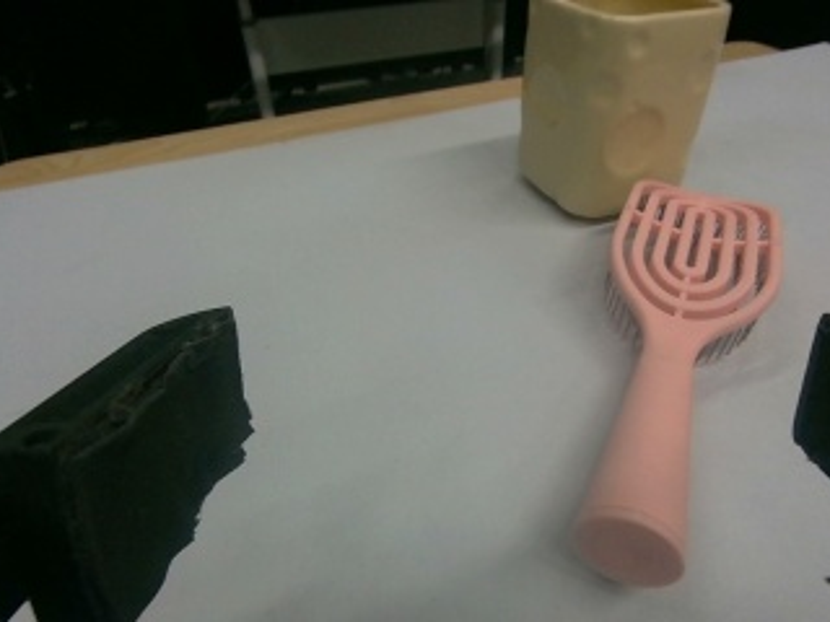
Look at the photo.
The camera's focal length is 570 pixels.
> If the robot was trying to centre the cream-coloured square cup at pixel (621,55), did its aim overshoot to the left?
yes
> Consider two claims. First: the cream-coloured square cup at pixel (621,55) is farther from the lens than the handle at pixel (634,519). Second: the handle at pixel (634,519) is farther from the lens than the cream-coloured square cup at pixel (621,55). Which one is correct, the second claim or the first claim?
the first claim
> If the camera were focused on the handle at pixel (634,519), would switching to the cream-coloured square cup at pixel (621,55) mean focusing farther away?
yes
